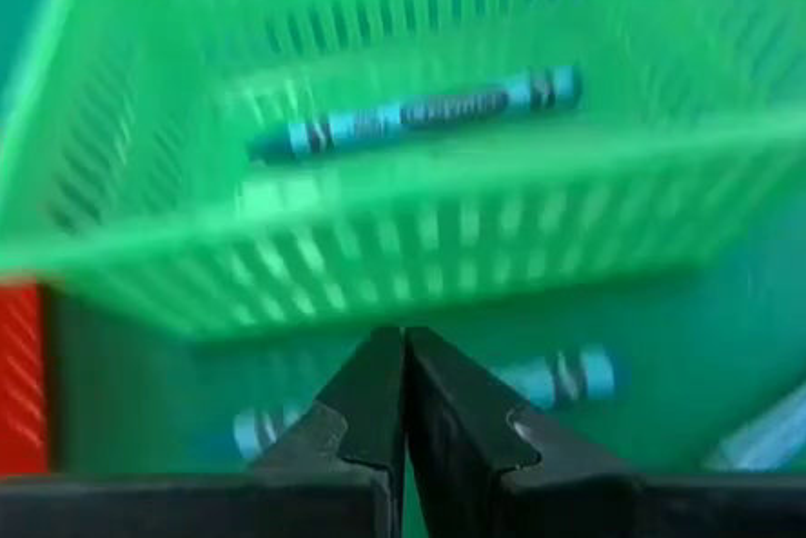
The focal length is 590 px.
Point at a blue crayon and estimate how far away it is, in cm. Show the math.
Location: (532, 91)
Edges: (251, 149), (581, 83)
Apparent size = sqrt((581 - 251)^2 + (149 - 83)^2) = 337 px
Physical size: about 9.7 cm
Depth = focal length * physical size / apparent size = 590 * 9.7 / 337 = 17.0 cm
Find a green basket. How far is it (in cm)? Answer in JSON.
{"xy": [235, 28], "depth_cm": 17.9}
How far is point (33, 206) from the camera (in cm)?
10.8
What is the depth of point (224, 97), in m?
0.190
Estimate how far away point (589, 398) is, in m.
0.119
